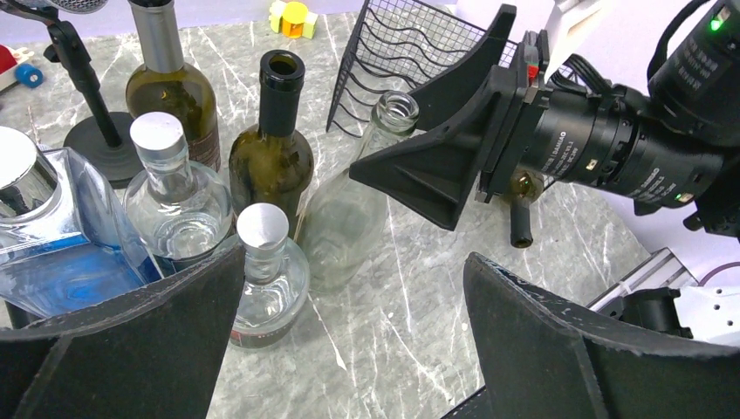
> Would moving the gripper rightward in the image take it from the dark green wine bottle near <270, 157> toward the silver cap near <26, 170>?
no
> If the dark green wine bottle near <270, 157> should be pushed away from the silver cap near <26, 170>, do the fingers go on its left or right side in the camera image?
left
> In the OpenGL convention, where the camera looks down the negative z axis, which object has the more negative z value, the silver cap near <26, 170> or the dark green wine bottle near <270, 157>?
the dark green wine bottle
